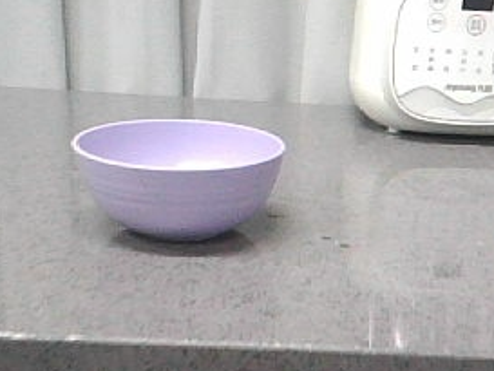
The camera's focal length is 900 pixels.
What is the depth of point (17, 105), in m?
0.937
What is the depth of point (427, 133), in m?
0.894
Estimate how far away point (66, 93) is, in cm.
101.3
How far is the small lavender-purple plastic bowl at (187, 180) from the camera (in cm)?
53.9
